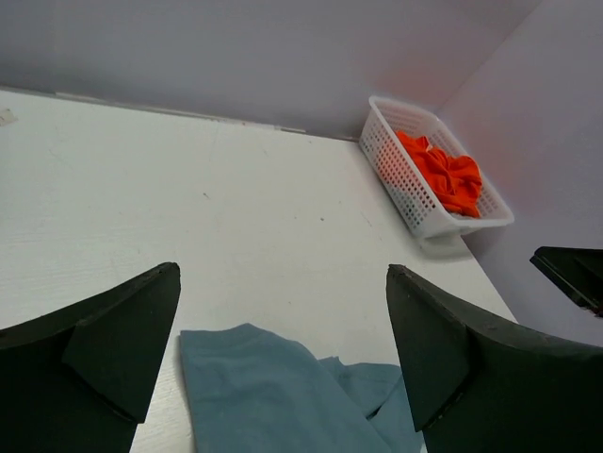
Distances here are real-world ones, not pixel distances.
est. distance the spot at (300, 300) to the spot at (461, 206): 0.45 metres.
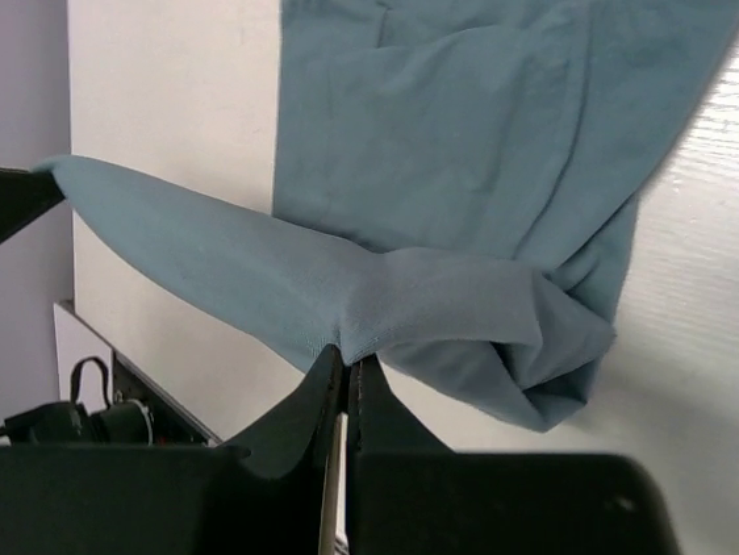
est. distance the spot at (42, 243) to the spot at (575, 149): 0.76 metres.
